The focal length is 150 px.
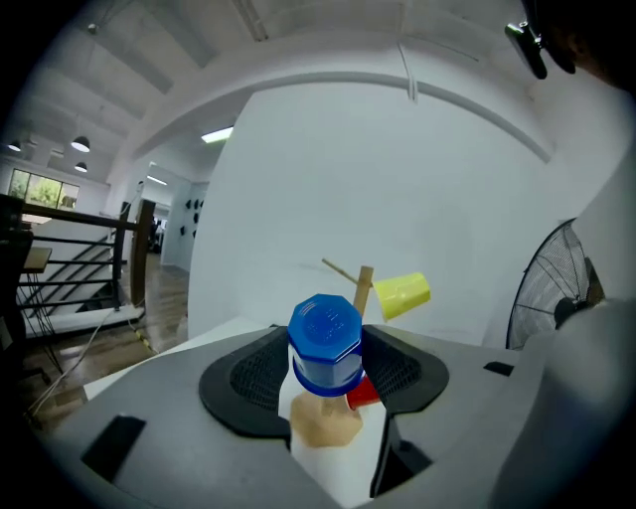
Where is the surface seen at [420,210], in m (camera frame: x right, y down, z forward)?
(0.383, -0.168, 0.504)

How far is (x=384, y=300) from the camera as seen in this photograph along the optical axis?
0.644 feet

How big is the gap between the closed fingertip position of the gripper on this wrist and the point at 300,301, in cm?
48.5

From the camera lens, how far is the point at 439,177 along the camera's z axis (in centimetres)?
49.0

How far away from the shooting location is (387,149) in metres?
0.53

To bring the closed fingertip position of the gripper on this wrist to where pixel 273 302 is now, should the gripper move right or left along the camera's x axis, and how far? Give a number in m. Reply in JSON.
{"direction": "left", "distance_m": 0.202}

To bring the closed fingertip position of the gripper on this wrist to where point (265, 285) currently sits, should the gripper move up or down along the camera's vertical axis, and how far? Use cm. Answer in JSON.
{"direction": "down", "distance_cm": 8.0}

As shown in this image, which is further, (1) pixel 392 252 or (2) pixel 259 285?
(2) pixel 259 285

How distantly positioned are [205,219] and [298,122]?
2.283ft

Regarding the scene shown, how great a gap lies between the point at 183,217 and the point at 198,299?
13.473 feet

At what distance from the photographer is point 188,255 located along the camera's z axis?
119.50 inches

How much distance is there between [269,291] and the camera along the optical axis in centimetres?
59.2

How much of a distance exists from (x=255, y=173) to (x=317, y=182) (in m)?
0.31

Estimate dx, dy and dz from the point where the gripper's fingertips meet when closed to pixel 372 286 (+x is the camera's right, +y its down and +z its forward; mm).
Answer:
(75, 0, 125)

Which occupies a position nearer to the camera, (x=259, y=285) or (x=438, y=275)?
(x=438, y=275)

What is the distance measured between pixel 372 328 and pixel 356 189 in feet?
1.85

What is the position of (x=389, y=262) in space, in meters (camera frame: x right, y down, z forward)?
(0.248, 0.033, 0.519)

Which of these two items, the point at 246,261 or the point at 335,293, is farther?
the point at 246,261

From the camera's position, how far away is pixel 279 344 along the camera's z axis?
75mm

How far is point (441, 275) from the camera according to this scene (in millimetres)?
480

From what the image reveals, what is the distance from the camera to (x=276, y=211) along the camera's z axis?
1.977 feet

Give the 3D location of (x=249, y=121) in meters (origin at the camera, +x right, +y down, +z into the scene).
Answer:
(-0.420, -0.782, 0.667)

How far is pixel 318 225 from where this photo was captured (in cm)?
57.0

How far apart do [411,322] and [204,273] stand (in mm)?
973

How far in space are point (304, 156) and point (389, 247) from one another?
20.59 inches
